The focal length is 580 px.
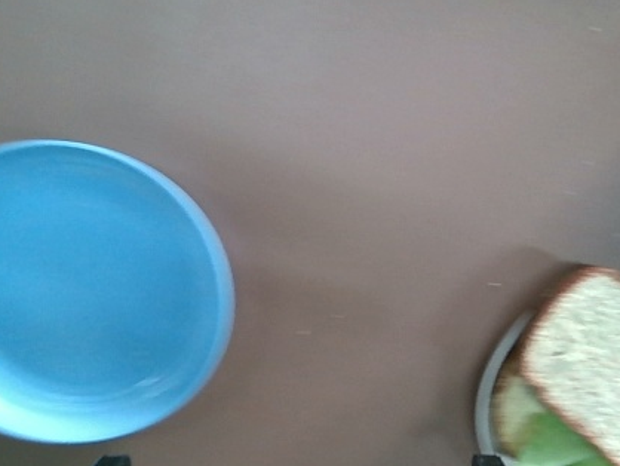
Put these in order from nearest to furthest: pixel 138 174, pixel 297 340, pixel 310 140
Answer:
pixel 138 174 < pixel 310 140 < pixel 297 340

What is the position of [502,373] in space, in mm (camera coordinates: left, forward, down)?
(-146, 426, 107)

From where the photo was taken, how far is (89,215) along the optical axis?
37.1 centimetres

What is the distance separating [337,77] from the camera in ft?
1.23

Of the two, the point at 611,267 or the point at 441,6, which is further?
the point at 611,267

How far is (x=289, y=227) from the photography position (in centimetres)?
39.4

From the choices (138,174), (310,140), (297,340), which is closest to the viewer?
(138,174)

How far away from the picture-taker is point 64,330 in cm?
38.6

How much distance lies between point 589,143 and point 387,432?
10.43 inches

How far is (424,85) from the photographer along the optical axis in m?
0.38

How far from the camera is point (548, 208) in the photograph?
0.41m

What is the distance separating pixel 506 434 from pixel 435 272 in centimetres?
14.1

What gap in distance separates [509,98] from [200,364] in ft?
0.91

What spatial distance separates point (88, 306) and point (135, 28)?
179 mm

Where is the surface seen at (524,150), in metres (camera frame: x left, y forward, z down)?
(-0.152, 0.402, -0.058)

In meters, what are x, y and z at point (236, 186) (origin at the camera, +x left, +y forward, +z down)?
(0.048, 0.384, -0.031)

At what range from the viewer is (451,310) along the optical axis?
1.397ft

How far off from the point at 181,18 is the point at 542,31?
236 mm

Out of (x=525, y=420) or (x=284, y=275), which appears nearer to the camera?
(x=284, y=275)

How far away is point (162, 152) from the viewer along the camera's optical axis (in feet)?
1.23

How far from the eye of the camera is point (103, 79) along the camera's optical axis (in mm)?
360

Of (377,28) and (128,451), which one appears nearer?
(377,28)

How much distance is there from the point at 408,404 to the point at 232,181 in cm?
21.7
